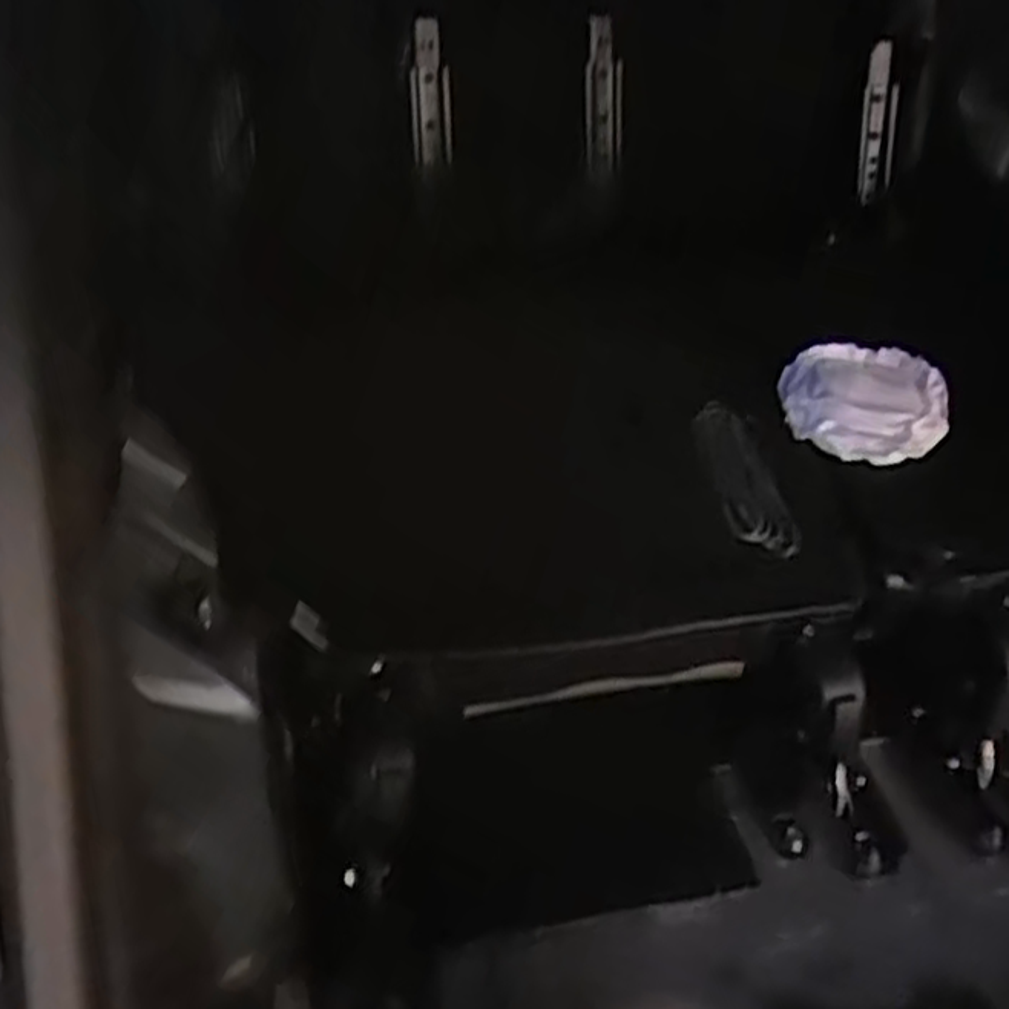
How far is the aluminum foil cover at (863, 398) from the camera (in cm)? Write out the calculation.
Edges: (779, 402), (948, 402)
True span ≈ 16.5 cm
Apparent span = 948 − 779 = 169 px
Focal length ≈ 1080 px
Depth = focal length × true span / apparent span = 1080 × 16.5 / 169 = 105.4 cm
